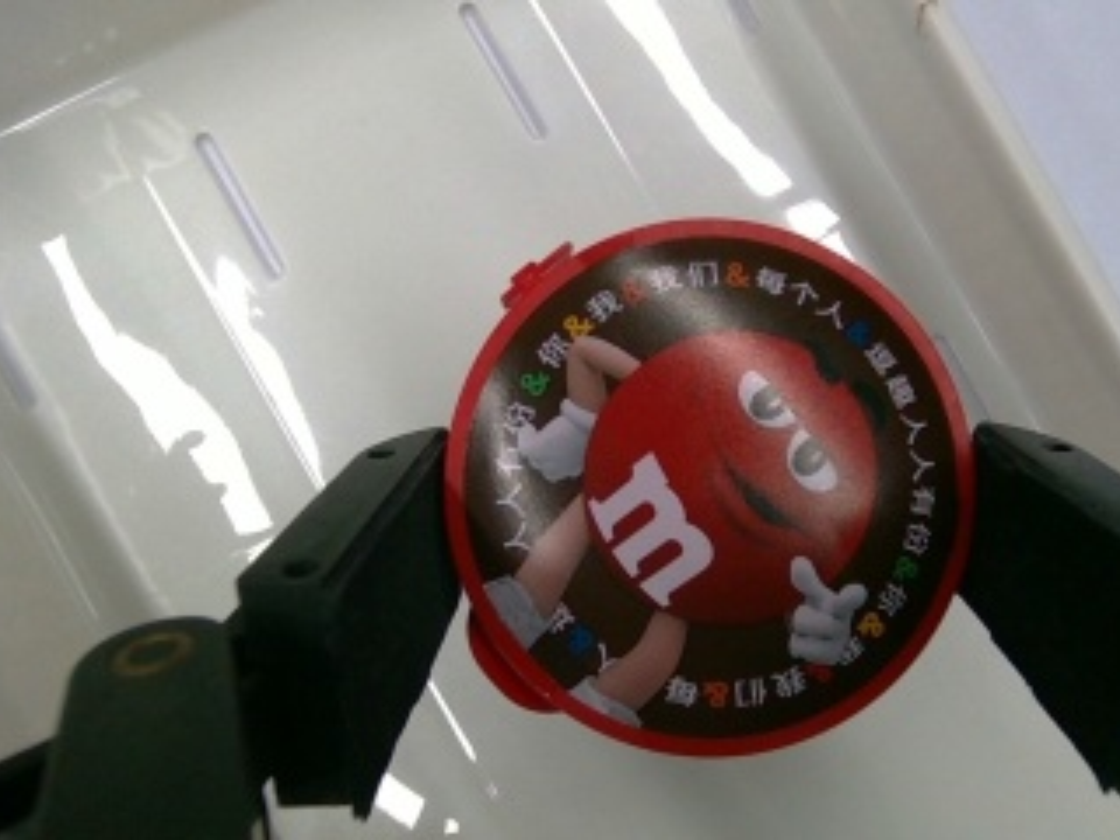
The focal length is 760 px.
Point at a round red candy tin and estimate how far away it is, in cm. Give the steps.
Position in the image: (712, 460)
Endpoints: (708, 222), (708, 754)
Size in the image = 754 - 222 = 532 px
Physical size ≈ 5.7 cm
Distance = focal length · physical size / size in the image = 760 · 5.7 / 532 = 8.1 cm
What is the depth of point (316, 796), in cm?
6.6
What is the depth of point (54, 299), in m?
0.156
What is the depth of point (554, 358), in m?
0.083
